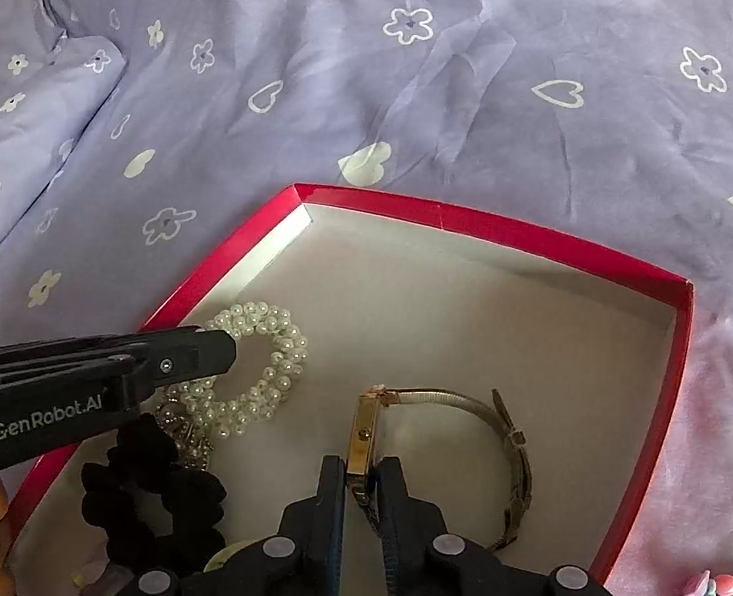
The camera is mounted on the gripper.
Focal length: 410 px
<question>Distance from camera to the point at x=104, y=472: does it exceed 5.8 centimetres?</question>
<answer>yes</answer>
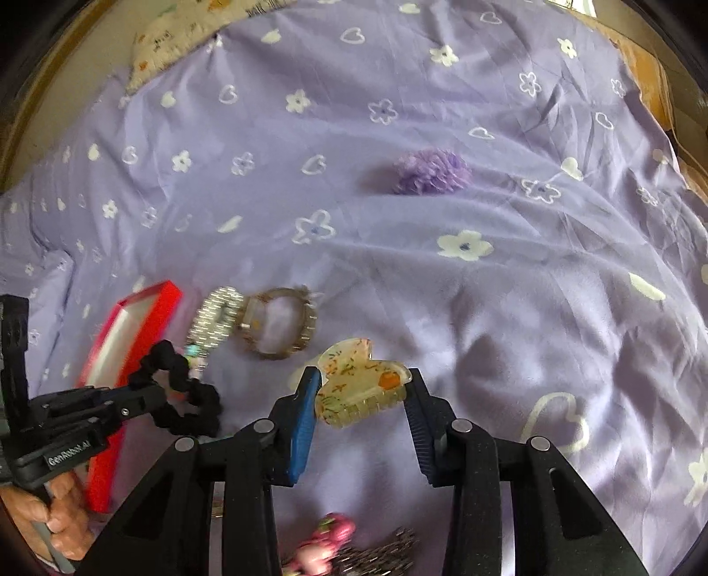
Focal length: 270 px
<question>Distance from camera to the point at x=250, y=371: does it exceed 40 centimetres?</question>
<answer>no</answer>
